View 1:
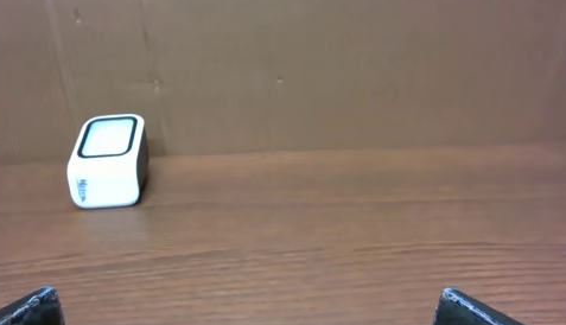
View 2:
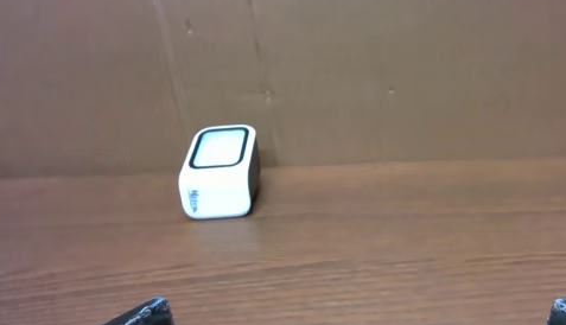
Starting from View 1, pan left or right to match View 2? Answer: left
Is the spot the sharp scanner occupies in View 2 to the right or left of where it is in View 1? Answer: right
